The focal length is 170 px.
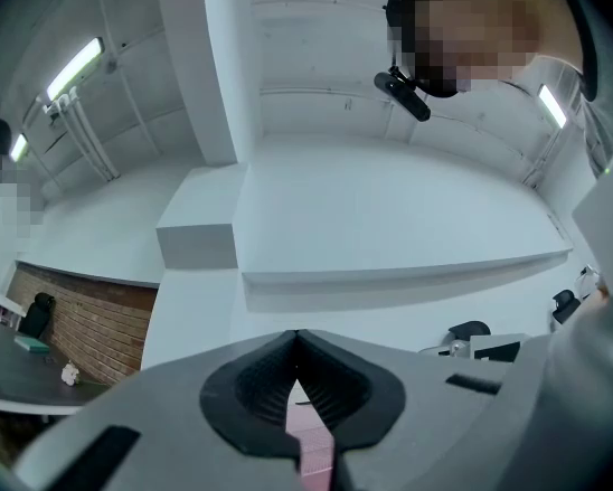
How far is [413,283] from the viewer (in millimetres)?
896

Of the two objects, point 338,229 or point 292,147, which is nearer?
point 338,229

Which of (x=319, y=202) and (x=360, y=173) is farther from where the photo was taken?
(x=360, y=173)

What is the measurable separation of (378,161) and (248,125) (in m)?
1.125

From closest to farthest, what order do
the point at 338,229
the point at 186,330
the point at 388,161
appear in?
1. the point at 186,330
2. the point at 338,229
3. the point at 388,161

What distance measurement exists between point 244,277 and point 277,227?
0.315 m

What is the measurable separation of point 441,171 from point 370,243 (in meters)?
1.380

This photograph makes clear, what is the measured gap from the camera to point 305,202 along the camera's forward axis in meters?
1.004

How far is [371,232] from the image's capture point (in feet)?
2.938

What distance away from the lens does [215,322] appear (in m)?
0.572

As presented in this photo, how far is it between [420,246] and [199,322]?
113.9 cm

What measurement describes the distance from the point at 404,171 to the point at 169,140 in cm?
257.5

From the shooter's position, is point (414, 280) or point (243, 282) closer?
point (243, 282)

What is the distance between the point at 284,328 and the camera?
0.753 metres

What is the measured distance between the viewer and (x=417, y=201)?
3.533ft

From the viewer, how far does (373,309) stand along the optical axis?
2.678ft

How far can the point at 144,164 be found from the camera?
4.845 feet

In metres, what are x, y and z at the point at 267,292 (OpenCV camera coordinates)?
(-0.199, 0.246, 0.845)

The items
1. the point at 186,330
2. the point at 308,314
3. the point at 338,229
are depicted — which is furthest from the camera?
the point at 338,229

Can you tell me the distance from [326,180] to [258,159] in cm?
62.4

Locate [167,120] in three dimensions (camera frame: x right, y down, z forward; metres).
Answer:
(-1.542, -1.445, 1.283)

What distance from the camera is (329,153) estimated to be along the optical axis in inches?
54.64

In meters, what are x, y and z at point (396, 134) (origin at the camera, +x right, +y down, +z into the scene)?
(1.067, -1.284, 1.663)
